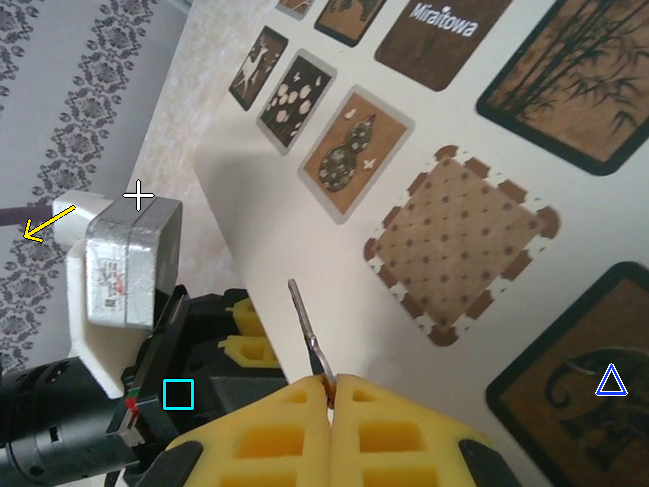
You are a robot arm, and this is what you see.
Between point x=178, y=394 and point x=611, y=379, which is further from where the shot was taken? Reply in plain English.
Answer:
From the camera's viewpoint, the farther of point x=611, y=379 and point x=178, y=394 is point x=178, y=394.
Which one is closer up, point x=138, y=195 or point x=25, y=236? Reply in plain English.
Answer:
Checking point x=138, y=195 against point x=25, y=236, the one with less depth is point x=138, y=195.
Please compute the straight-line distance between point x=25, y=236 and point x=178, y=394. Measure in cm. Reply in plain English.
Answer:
The distance of point x=25, y=236 from point x=178, y=394 is about 59.8 cm.
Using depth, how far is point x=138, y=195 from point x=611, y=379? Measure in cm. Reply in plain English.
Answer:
Measured point to point, point x=138, y=195 and point x=611, y=379 are 15.7 cm apart.
